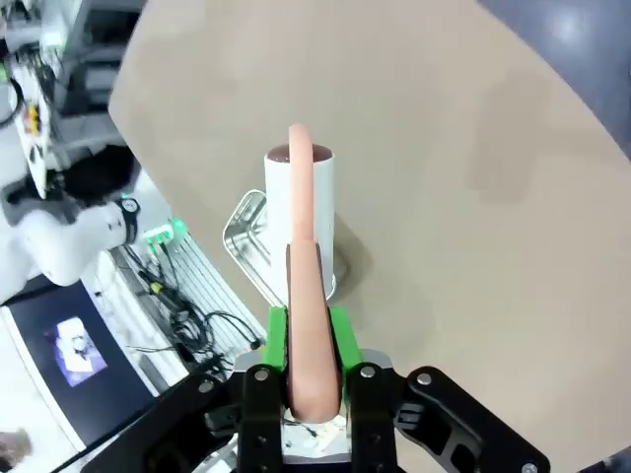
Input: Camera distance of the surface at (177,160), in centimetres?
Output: Approximately 63.9 centimetres.
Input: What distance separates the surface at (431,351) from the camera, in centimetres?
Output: Approximately 47.0 centimetres.
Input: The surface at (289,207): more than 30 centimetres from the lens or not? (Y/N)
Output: N.
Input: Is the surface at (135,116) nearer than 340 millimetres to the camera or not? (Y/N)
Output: N.
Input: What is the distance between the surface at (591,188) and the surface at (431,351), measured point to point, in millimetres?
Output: Approximately 301 millimetres.
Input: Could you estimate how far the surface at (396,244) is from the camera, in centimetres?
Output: Approximately 45.6 centimetres.
